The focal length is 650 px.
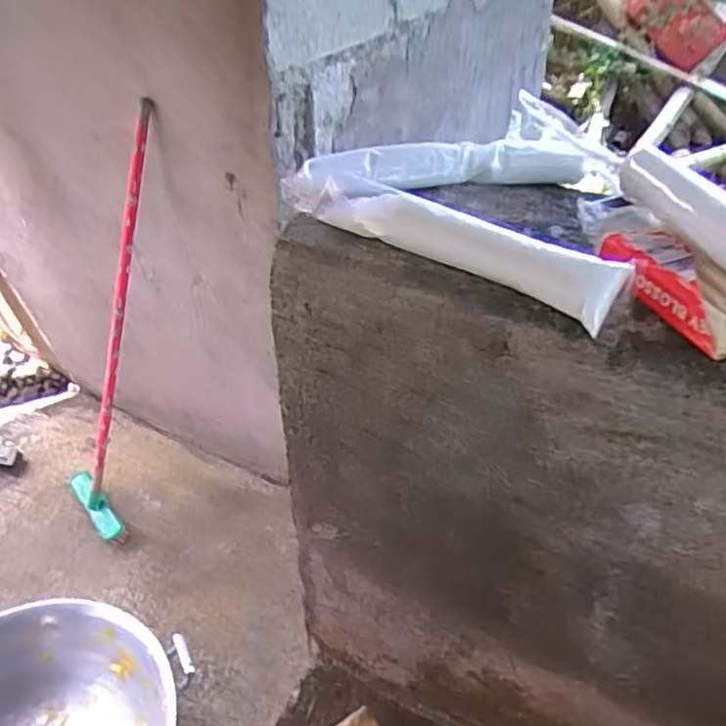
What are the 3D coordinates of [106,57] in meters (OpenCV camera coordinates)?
(-0.433, -0.515, 1.091)

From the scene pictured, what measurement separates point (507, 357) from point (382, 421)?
0.088m

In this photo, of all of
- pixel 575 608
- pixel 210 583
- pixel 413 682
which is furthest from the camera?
pixel 210 583

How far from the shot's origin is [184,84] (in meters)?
1.049

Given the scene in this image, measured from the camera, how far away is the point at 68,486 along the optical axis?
62.40 inches

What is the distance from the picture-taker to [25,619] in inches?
47.17

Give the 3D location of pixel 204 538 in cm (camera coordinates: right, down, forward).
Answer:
(-36.4, 40.5, 149.2)

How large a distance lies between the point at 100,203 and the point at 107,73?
0.282 meters

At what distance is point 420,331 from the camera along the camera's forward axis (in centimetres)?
29.7

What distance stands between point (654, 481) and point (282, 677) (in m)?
1.152

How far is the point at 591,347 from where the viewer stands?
0.867ft

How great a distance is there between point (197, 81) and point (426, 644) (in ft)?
2.998

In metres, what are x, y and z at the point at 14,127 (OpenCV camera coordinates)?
(-0.706, -0.476, 1.309)

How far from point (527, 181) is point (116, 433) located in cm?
159.4

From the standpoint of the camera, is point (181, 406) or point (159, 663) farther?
point (181, 406)

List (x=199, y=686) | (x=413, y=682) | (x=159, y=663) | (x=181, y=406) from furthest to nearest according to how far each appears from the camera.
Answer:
(x=181, y=406) → (x=199, y=686) → (x=159, y=663) → (x=413, y=682)

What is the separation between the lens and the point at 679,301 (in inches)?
9.83

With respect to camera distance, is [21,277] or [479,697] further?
[21,277]

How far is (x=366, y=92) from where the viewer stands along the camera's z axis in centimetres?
124.9

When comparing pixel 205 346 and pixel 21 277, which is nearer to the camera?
pixel 205 346

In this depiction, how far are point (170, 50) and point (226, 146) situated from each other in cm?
16.3

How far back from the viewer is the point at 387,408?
0.338 meters

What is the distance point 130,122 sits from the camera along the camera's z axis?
1.143m
